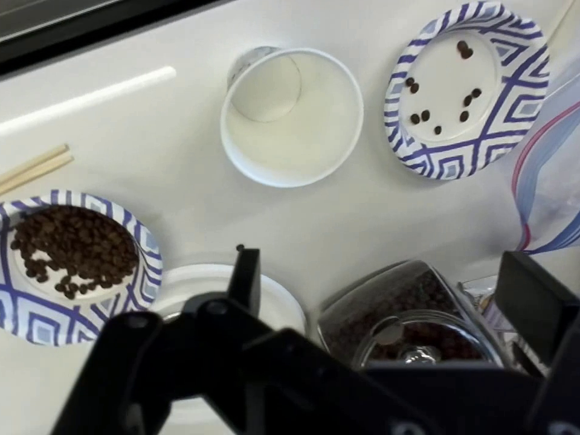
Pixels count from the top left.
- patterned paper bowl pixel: column 35, row 315
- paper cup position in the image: column 298, row 139
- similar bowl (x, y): column 514, row 114
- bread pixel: no bread in view
